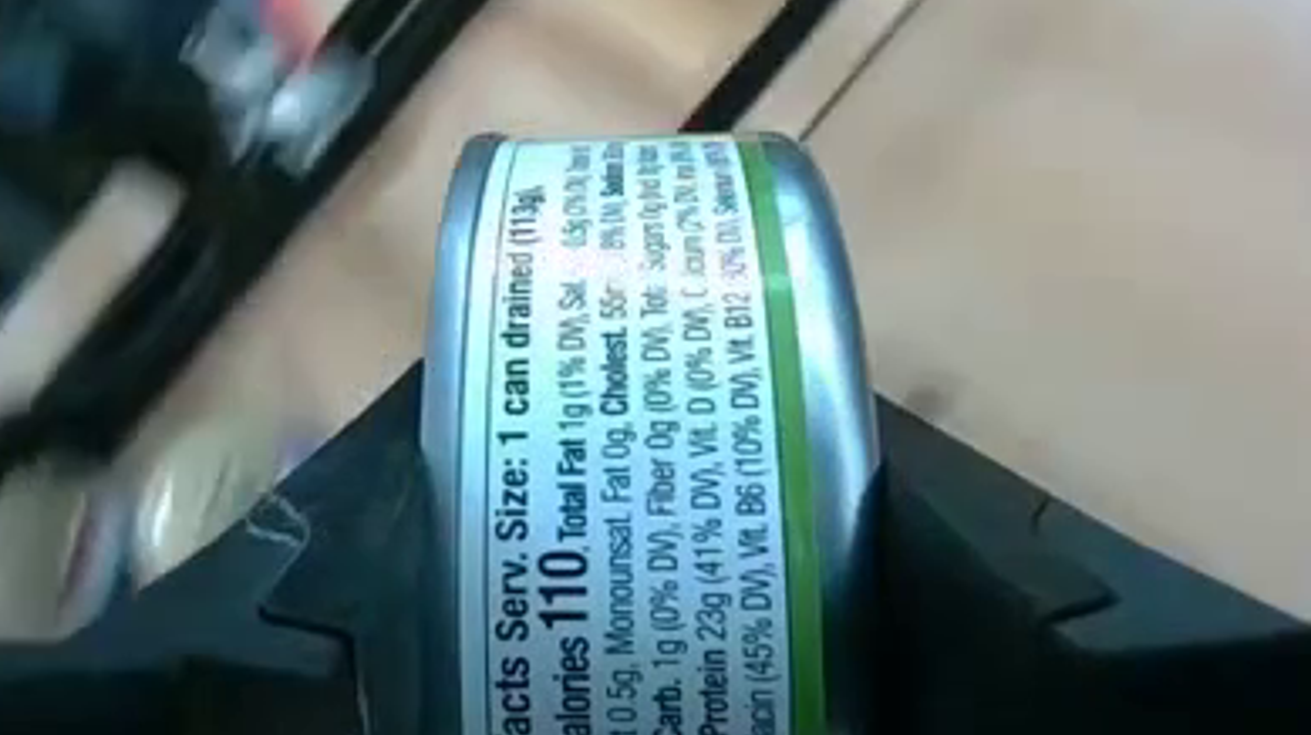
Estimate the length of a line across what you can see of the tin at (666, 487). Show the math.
True size ≈ 3.2 cm
Endpoints: (433, 487), (871, 487)
Size in pixels = 871 - 433 = 438 px
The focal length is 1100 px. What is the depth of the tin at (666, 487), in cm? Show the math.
Distance from the camera = focal length · true size / size in pixels = 1100 · 3.2 / 438 = 8.0 cm
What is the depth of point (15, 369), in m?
0.702
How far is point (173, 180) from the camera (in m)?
0.563
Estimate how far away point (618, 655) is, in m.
0.077
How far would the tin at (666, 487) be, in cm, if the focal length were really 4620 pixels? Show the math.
Distance from the camera = focal length · true size / size in pixels = 4620 · 3.2 / 438 = 33.8 cm
